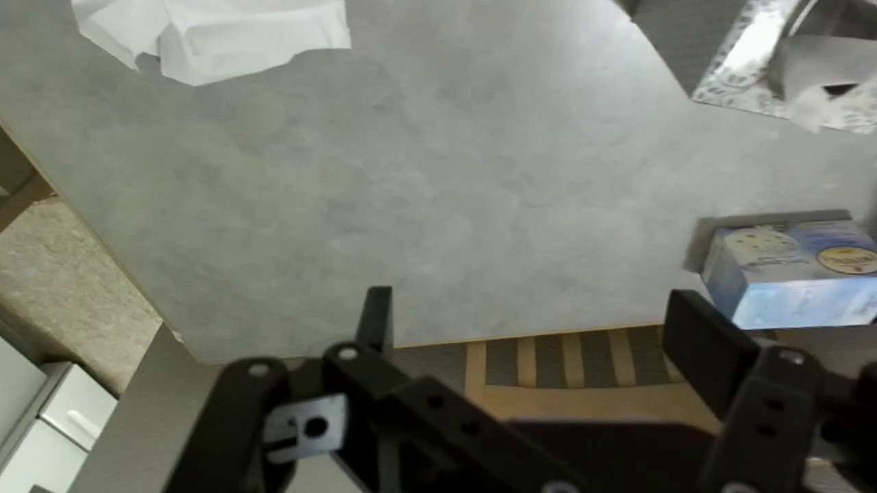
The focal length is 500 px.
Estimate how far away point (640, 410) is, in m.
0.615
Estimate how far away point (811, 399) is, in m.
0.094
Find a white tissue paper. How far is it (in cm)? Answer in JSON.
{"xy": [217, 40], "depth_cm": 38.8}
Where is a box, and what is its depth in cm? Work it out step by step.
Location: (790, 272)
Edges: (787, 224), (791, 326)
Size in the image = √((791 - 787)² + (326 - 224)²) = 102 px
Actual size ≈ 10.0 cm
Distance = focal length × actual size / size in the image = 500 × 10.0 / 102 = 49.0 cm
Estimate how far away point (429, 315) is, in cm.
62.9
